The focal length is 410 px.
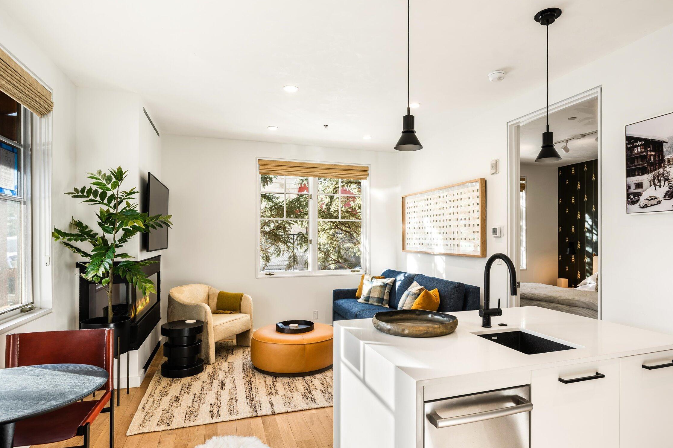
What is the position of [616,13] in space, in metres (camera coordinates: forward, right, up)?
(2.17, 1.53, 1.14)

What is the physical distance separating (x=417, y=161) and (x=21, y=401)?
4619 mm

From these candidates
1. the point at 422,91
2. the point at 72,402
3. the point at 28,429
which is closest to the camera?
the point at 72,402

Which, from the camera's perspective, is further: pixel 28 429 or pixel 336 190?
pixel 336 190

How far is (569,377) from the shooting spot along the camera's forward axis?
1.35 metres

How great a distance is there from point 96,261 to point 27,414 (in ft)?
6.01

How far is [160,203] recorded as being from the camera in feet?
13.9

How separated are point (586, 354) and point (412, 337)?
64 cm

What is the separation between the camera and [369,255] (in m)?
5.64

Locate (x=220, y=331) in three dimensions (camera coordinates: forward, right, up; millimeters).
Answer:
(4252, -1199, -1120)

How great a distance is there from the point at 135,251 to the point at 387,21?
2.71 m

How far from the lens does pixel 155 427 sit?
2733 millimetres

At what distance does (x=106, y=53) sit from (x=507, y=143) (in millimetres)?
3167

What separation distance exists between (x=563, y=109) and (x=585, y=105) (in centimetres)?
42

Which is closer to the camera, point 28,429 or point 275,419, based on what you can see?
point 28,429

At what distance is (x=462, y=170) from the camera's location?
424 cm

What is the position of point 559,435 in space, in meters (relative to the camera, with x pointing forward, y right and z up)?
(1.34, 0.77, -0.73)

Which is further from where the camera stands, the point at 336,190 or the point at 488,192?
the point at 336,190

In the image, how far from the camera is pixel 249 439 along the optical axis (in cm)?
252

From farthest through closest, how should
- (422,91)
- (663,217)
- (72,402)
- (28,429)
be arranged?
(422,91) > (663,217) > (28,429) > (72,402)

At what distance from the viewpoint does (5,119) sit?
2543 mm

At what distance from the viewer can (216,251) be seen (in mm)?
5038

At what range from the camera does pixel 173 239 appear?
16.1ft
